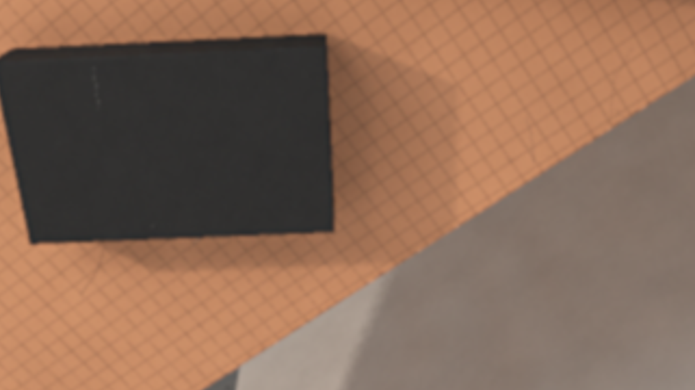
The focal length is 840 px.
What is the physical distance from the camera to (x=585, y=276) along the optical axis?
2.381 ft

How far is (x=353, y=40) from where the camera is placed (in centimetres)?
32.9

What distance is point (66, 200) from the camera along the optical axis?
0.326 meters

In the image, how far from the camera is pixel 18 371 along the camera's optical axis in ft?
1.258

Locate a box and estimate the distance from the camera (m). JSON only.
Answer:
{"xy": [169, 137], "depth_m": 0.317}

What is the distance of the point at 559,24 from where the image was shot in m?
0.329

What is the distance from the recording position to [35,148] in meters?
0.317

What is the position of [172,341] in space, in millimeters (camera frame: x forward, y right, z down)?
(379, -80, 67)

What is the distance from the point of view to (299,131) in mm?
317

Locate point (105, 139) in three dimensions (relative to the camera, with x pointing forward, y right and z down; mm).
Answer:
(317, -92, -21)

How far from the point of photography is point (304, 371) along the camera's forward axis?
2.958 ft
